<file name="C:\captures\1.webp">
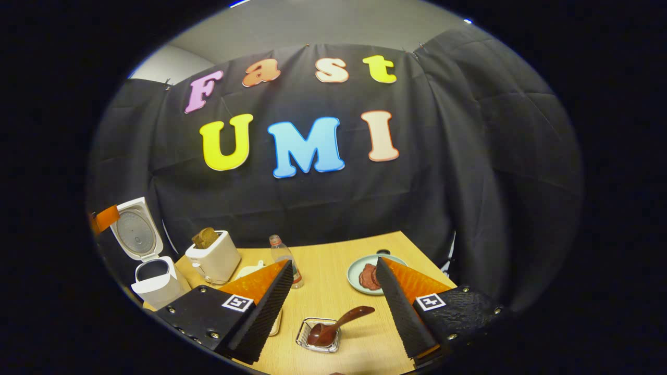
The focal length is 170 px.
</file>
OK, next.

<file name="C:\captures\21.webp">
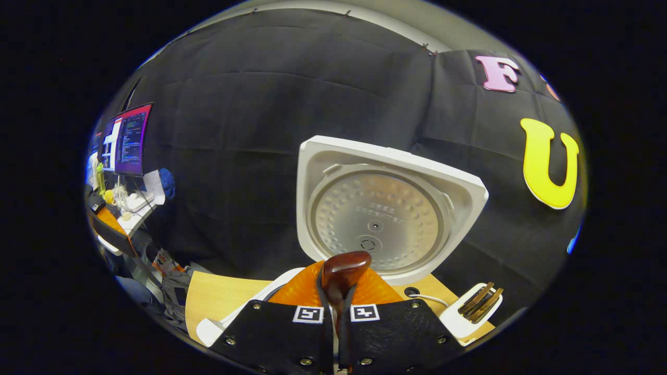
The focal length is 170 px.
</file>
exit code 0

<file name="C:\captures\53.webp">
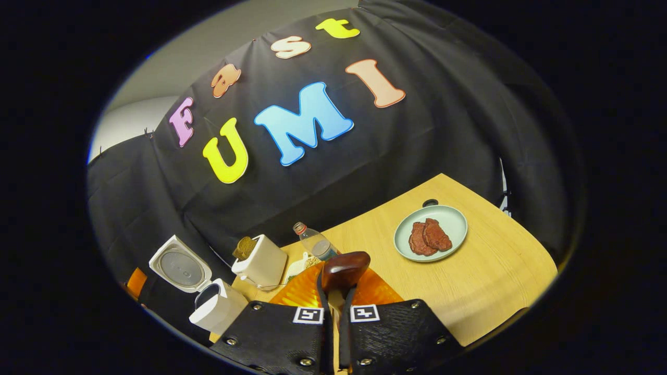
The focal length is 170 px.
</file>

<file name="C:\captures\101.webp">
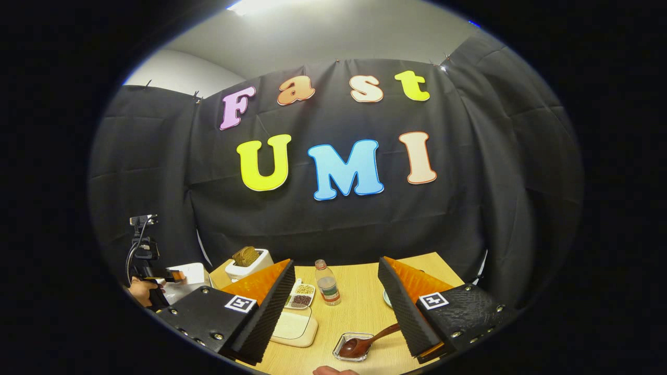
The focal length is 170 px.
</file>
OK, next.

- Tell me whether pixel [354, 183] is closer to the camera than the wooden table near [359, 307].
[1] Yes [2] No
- 2
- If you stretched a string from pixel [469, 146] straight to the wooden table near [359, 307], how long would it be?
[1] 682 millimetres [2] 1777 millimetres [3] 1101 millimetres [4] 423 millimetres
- 3
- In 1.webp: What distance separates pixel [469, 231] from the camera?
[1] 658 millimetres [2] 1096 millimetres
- 1
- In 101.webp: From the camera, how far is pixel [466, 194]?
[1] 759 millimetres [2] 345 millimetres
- 1
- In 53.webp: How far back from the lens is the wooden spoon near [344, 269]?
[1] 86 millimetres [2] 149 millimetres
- 1
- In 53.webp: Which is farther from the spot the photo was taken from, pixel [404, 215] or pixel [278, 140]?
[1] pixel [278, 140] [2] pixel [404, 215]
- 1
